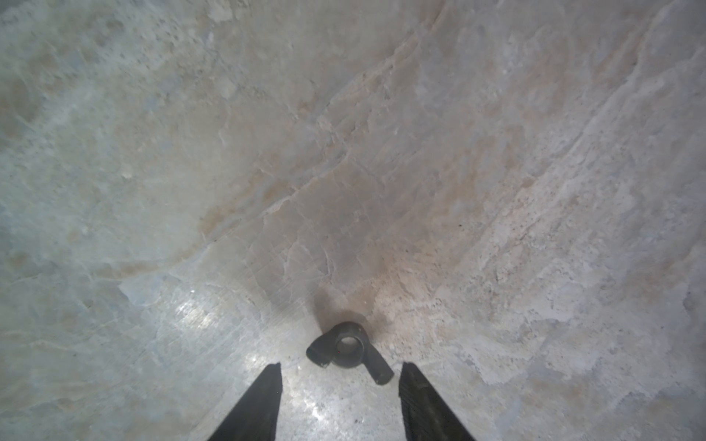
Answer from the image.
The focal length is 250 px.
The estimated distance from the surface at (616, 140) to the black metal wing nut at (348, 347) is 16.1cm.
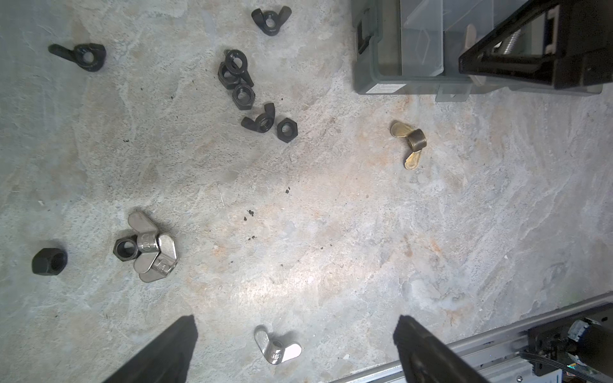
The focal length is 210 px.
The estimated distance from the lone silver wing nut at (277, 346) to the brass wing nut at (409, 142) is 28.0cm.
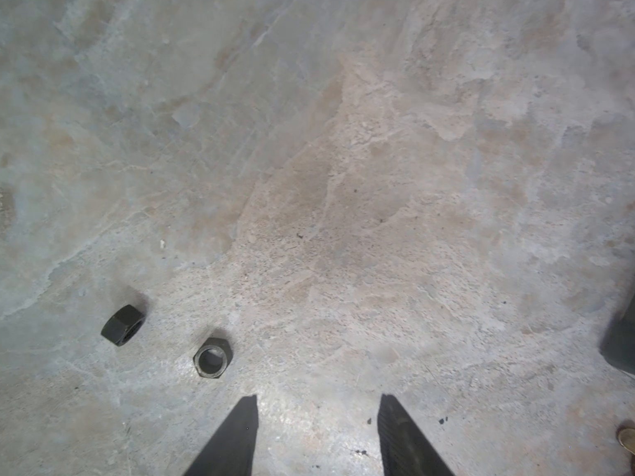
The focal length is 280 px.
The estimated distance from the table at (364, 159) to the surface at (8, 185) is 22.4cm.
